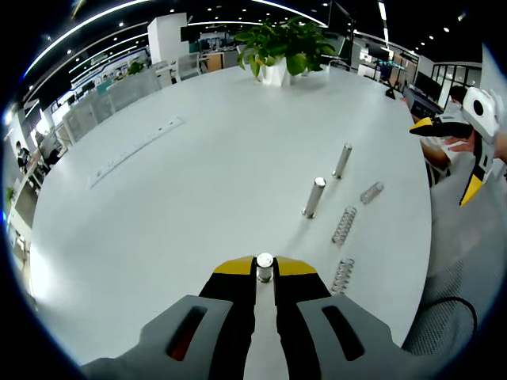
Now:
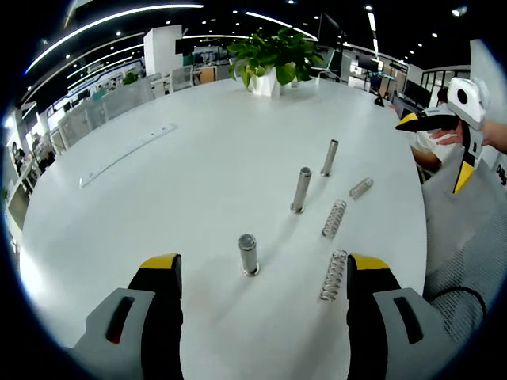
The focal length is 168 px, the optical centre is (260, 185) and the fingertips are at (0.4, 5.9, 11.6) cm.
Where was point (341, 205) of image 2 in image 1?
[352, 212]
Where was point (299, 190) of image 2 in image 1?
[312, 198]
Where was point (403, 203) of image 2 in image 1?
[411, 210]
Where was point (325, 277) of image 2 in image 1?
[332, 284]
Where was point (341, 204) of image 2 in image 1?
[352, 211]
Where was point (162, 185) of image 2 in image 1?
[173, 187]
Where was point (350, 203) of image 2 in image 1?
[360, 209]
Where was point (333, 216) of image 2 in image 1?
[344, 224]
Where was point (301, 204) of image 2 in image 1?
[313, 211]
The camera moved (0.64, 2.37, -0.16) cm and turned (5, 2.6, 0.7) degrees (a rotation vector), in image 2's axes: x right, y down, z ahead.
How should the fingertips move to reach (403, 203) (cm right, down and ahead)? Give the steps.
Same point in image 1: (411, 210)
Lens distortion: too large to triangulate
Depth by eye: about 19.9 cm
Right of the camera: about 23.5 cm
Down from the camera: about 3.1 cm
From the fingertips = (right, down, depth) - fingertips = (23.5, 3.1, 19.9) - (0.4, 5.9, 11.6) = (23.1, -2.8, 8.3) cm
Between the fingers? no
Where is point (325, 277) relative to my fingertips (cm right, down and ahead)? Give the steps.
Same point in image 1: (332, 284)
Lens distortion: too large to triangulate
Depth by eye: about 13.4 cm
Right of the camera: about 6.2 cm
Down from the camera: about 8.8 cm
From the fingertips = (right, down, depth) - fingertips = (6.2, 8.8, 13.4) - (0.4, 5.9, 11.6) = (5.8, 2.9, 1.8) cm
Between the fingers? no
